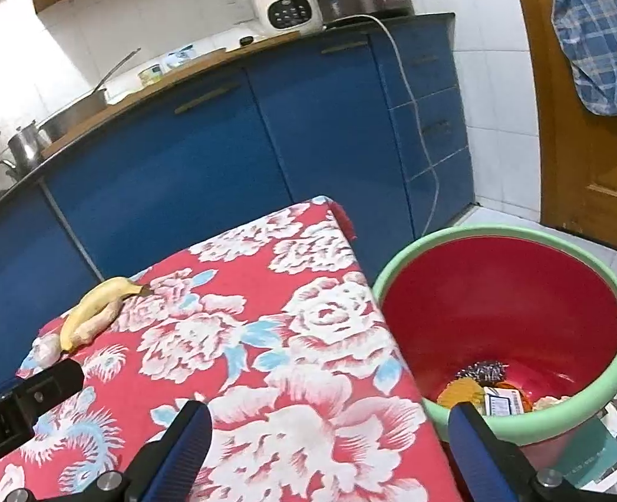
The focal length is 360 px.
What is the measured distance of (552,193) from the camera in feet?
3.36

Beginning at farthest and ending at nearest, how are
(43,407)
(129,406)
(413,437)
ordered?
(129,406) > (413,437) > (43,407)

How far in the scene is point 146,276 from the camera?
0.51m

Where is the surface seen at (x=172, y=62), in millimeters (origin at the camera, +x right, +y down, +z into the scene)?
(-451, -636, 1027)

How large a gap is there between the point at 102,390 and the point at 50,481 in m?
0.12

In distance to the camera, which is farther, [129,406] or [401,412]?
[129,406]

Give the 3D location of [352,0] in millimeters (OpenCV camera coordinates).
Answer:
(127, -853, 1000)

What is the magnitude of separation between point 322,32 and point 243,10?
58.6 cm

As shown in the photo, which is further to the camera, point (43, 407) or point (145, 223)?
point (145, 223)

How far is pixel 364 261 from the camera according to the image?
3.525 ft

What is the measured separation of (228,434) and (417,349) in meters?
0.26

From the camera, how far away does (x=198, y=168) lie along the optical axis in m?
0.72

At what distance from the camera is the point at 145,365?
1.087 feet

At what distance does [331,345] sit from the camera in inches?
10.73

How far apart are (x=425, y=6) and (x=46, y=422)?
1472 millimetres

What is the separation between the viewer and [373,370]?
0.24 meters

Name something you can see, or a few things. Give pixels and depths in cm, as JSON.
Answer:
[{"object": "red basin", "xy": [507, 296], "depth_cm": 37.8}]

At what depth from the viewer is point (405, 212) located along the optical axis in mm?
1120
